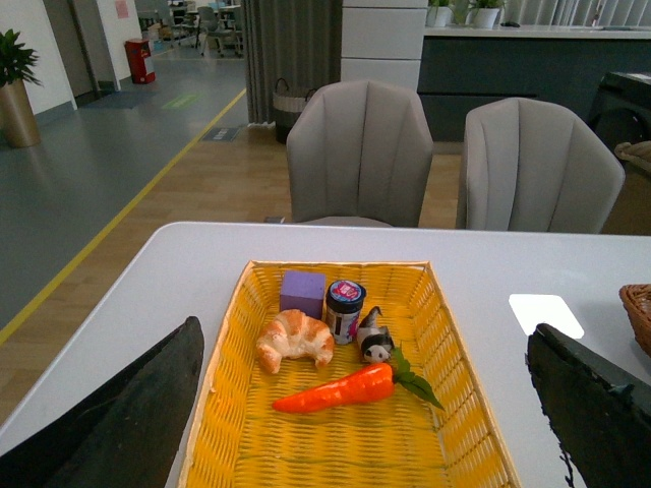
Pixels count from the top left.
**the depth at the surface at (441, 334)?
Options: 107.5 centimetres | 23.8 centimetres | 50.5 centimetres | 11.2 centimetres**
50.5 centimetres

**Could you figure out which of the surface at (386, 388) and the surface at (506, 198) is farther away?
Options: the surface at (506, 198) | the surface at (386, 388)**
the surface at (506, 198)

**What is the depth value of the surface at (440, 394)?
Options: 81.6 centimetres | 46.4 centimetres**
46.4 centimetres

